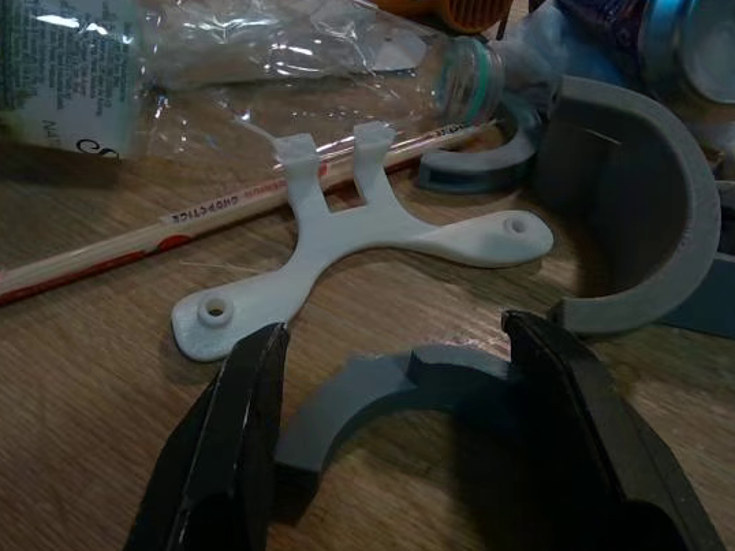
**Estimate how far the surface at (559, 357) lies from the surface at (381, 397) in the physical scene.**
3.4cm

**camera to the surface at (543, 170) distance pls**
16.8cm

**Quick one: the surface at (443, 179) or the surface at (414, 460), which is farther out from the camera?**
The surface at (443, 179)

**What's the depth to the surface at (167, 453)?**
7.5cm

